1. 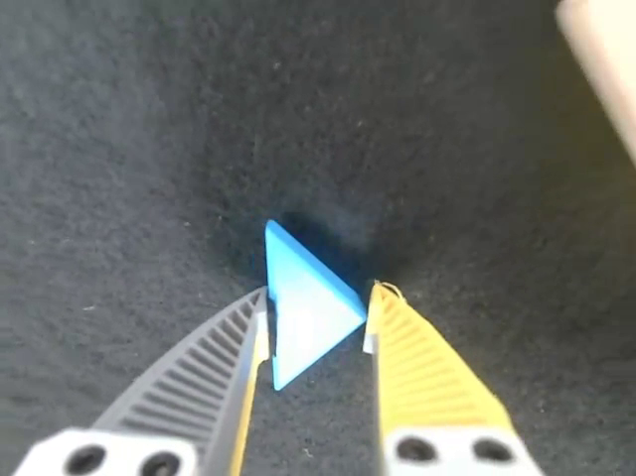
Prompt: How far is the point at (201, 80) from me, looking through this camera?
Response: Approx. 9.5 cm.

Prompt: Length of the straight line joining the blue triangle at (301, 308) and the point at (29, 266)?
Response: Approx. 7.0 cm.

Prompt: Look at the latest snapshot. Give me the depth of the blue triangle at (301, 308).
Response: Approx. 11.3 cm.

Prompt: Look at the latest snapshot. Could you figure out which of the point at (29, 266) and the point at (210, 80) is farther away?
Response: The point at (29, 266).

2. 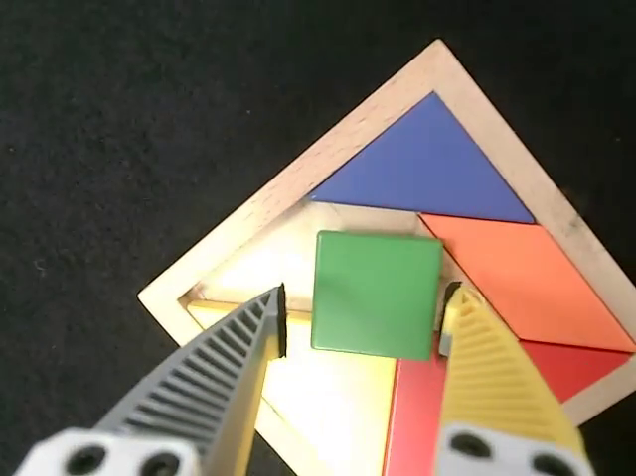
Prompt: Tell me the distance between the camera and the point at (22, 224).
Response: Approx. 15.4 cm.

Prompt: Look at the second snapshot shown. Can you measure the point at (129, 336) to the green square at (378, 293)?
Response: Approx. 8.8 cm.

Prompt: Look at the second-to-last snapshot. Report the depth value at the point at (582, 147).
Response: Approx. 10.1 cm.

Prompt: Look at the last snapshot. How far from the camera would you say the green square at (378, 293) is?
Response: Approx. 12.9 cm.

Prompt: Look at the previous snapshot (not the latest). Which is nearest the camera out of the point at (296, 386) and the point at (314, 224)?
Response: The point at (314, 224).

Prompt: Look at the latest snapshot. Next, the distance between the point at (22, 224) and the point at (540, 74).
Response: Approx. 17.0 cm.

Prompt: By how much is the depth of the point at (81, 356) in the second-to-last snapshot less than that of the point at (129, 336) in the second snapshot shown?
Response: 2.7 cm.

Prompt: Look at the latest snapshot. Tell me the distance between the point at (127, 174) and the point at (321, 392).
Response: Approx. 9.4 cm.

